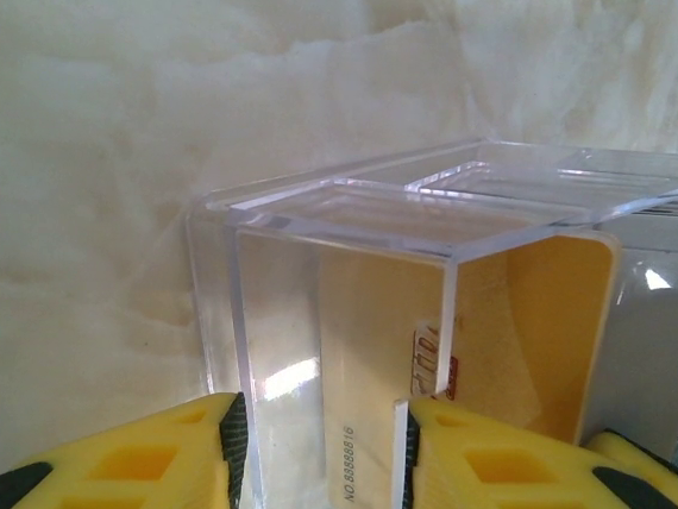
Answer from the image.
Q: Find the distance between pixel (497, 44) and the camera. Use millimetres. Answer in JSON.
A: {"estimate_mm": 135}
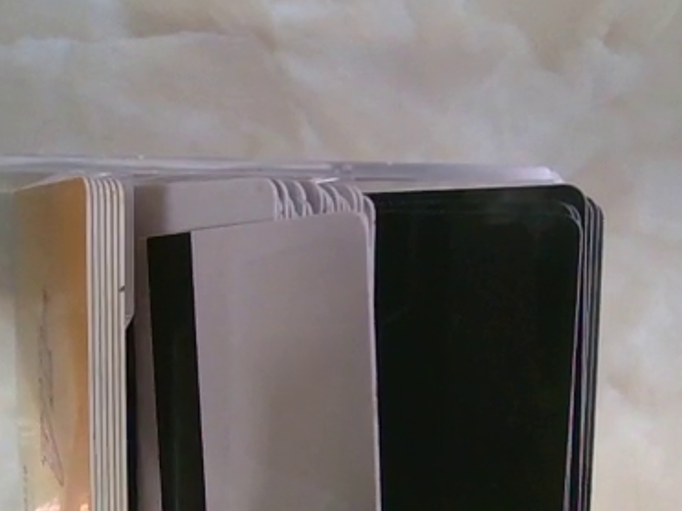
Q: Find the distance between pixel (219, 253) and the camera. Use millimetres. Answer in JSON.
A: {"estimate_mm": 102}
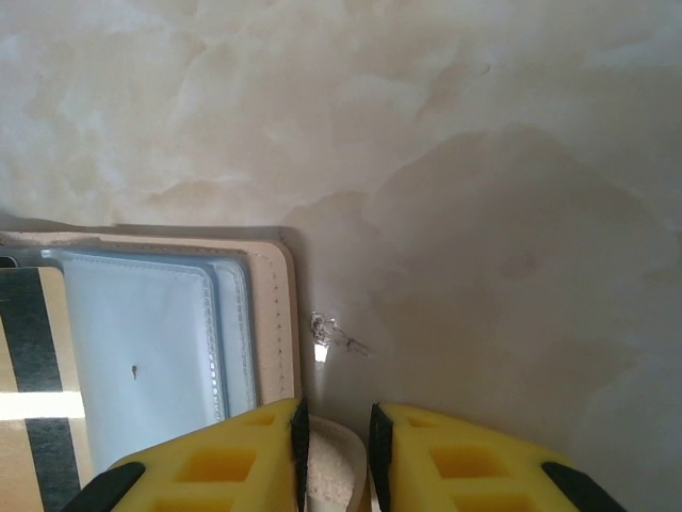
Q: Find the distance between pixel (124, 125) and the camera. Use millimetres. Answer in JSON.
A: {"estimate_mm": 105}
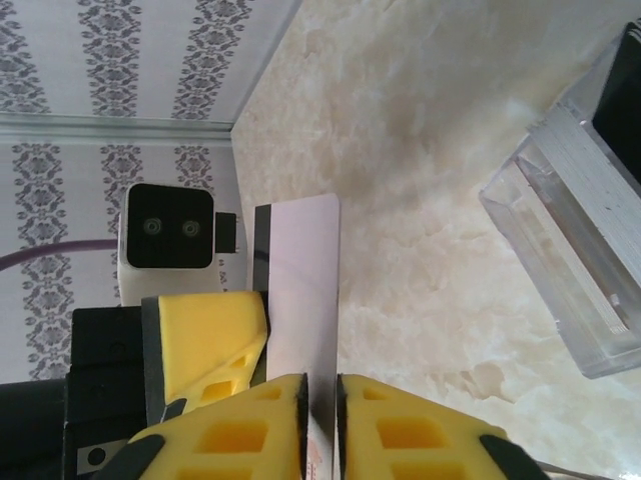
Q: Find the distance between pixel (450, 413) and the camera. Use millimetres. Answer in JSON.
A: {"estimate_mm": 70}
